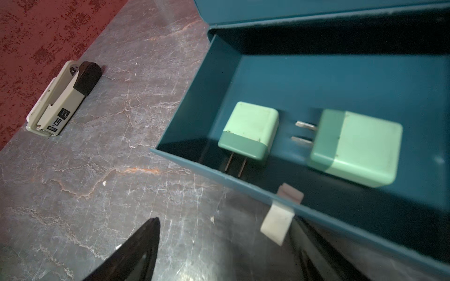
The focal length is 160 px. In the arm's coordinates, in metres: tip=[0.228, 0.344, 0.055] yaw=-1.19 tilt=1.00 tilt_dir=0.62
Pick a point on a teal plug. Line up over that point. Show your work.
Teal plug: at (355, 151)
Spot straight below the gripper: (240, 228)
Offset right in the picture ≈ 0.084 m
Offset up in the picture ≈ 0.041 m
Picture right, in the arm's axes = (cos(yaw), sin(yaw)) = (cos(-1.19), sin(-1.19)) = (0.372, -0.928)
Picture up, in the arm's axes = (-sin(yaw), cos(yaw)) = (0.928, 0.372)
Move = offset right * picture right + offset up * picture up = 0.084 * (0.372, -0.928) + 0.041 * (0.928, 0.372) = (0.069, -0.063) m
New position = tip + move = (0.228, 0.344) + (0.069, -0.063) = (0.297, 0.281) m
Distance to move = sqrt(0.069^2 + (-0.063)^2) = 0.093 m
Lined up already (within 0.02 m)? 0.093 >= 0.02, so no
